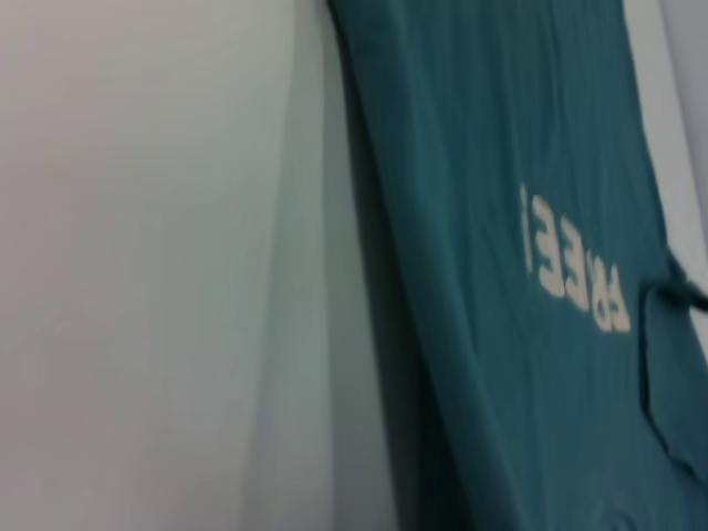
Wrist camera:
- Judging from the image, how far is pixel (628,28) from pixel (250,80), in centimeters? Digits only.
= 66.7
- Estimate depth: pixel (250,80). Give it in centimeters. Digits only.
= 19.6
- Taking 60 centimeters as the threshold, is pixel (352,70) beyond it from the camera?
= no
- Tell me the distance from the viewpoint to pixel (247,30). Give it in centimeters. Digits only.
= 20.0
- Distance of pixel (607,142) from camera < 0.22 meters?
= no
